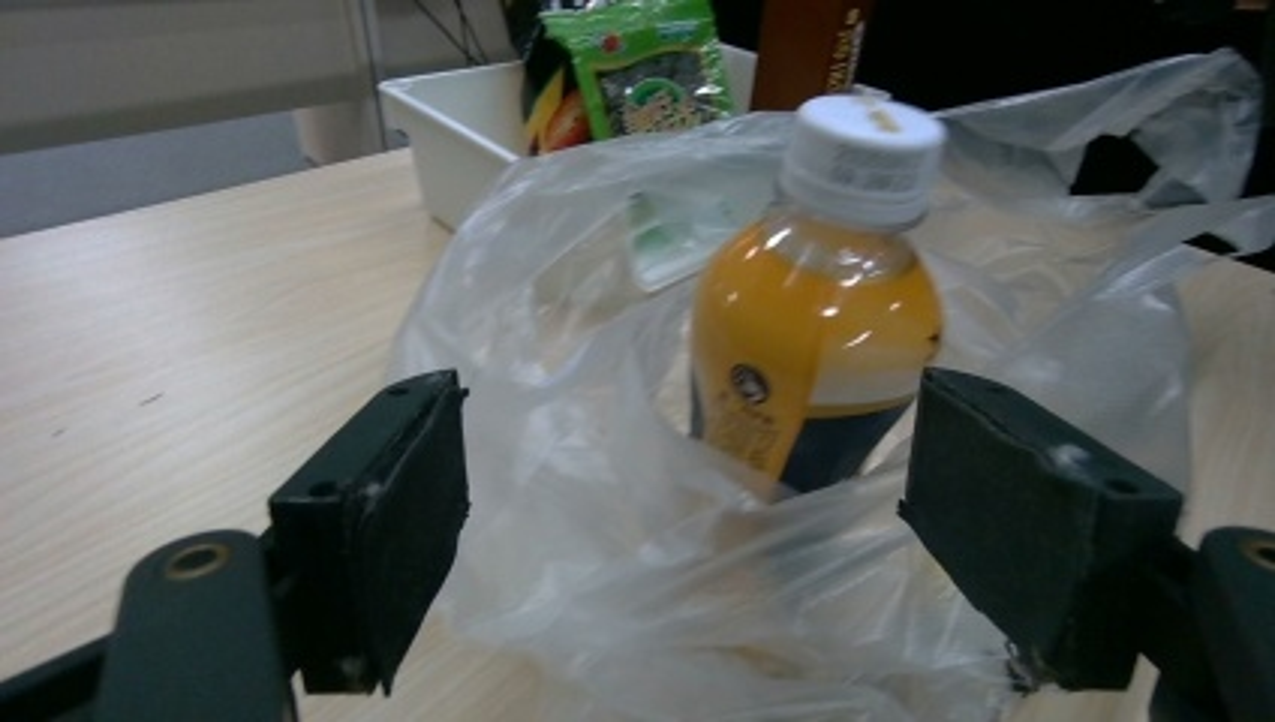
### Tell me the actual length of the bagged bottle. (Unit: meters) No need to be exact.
approx. 0.09 m

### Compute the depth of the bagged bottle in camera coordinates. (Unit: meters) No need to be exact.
approx. 0.14 m

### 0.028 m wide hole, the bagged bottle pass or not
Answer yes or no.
no

